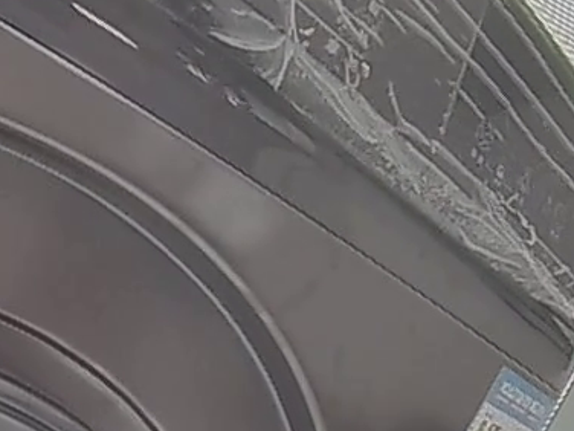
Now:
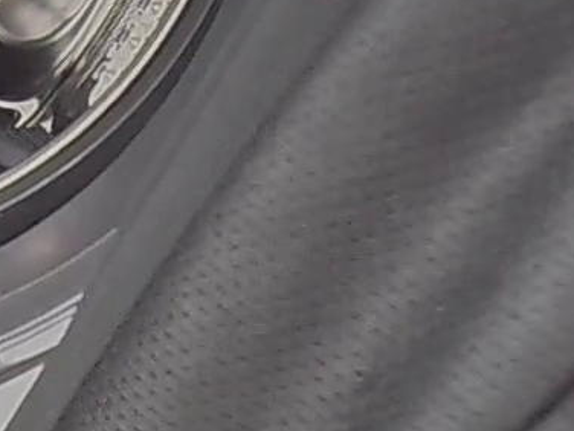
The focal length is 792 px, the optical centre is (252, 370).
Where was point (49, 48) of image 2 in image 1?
out of view
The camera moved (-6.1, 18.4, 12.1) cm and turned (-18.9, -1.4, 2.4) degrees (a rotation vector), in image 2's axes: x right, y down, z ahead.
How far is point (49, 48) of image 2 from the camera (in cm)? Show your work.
Match in image 1: out of view, so can't triangulate
Estimated depth ≈ 52.0 cm
